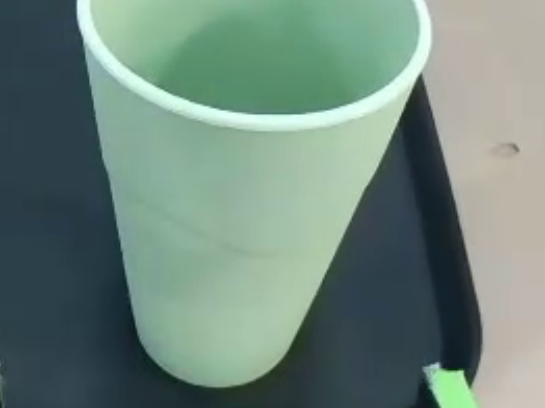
Tell me the distance between the spot at pixel (242,402) and the spot at pixel (132,261). Answer in cm. No need to be exact. Write numbers in words.
Eight centimetres.
Looking at this photo, would you say the spot at pixel (469,198) is nearer to the camera than the spot at pixel (242,402)? Reply YES or NO.
NO.
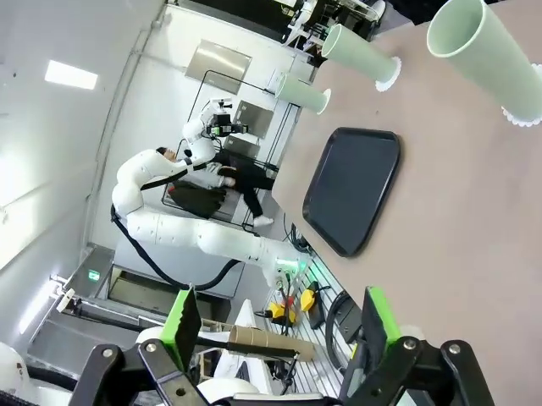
Tell me the distance between the spot at pixel (174,64) and the spot at pixel (121,188). Answer in cm. No need to be exact. Write numbers in words.
Three hundred seventy-four centimetres.
Looking at this photo, would you say the spot at pixel (489,52) is nearer to the camera than the spot at pixel (284,178)? Reply YES or NO.
YES.
